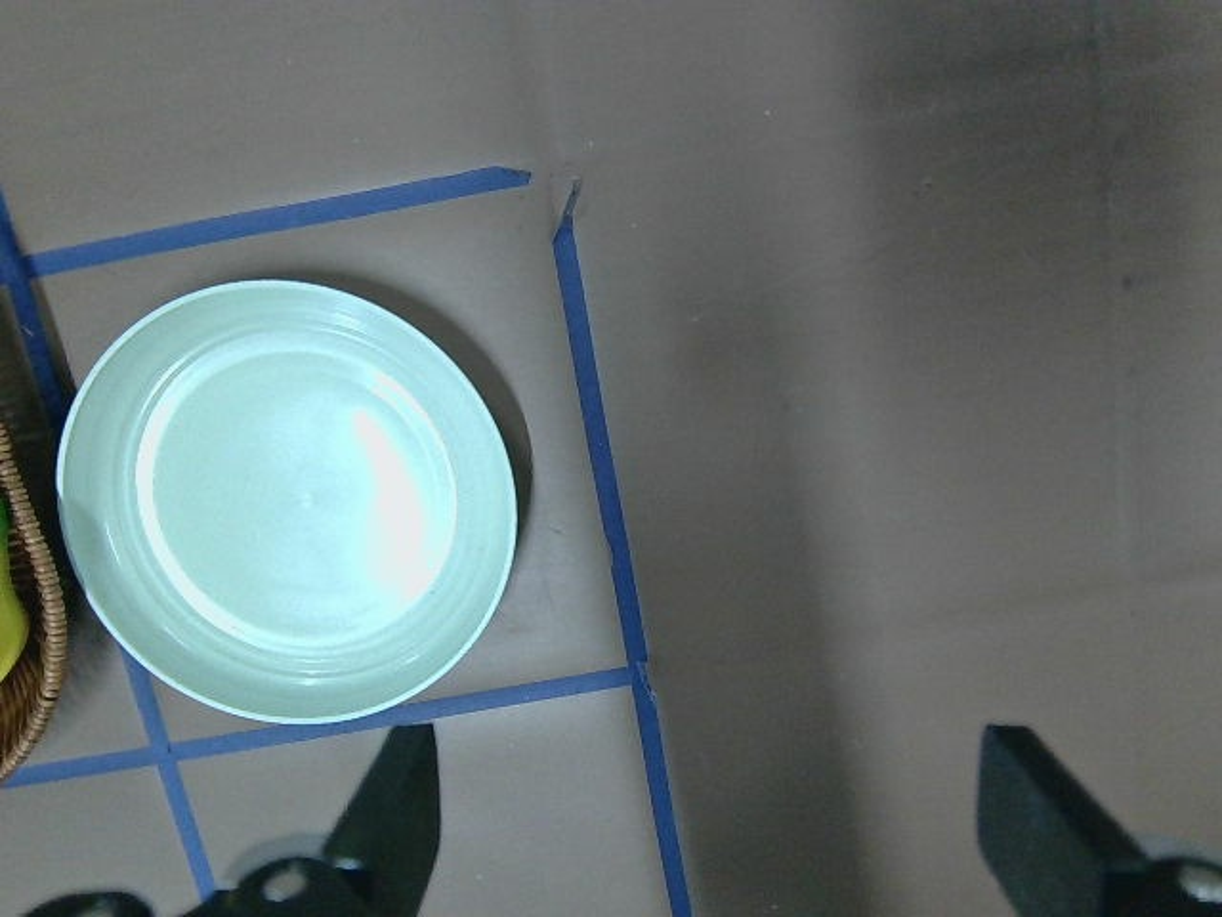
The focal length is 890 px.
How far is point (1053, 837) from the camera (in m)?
0.12
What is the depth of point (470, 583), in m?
0.41
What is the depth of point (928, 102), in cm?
37.7
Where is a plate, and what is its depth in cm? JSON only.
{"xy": [287, 482], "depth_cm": 40.6}
